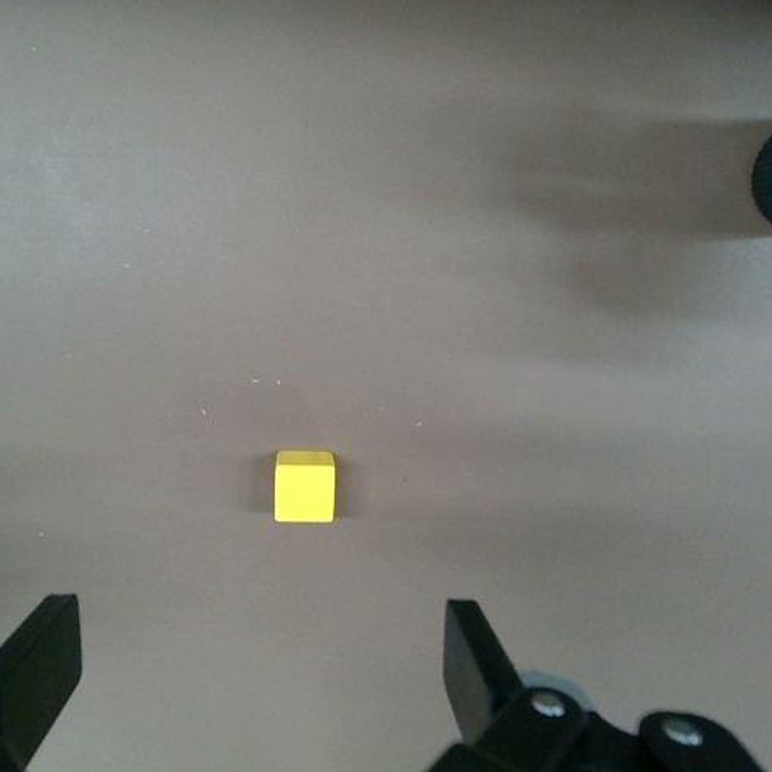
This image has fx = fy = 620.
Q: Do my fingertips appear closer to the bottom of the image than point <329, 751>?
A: no
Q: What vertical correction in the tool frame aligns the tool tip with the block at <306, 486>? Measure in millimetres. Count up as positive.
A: -62
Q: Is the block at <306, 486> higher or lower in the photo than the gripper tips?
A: higher
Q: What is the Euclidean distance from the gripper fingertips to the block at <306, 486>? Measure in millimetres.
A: 355
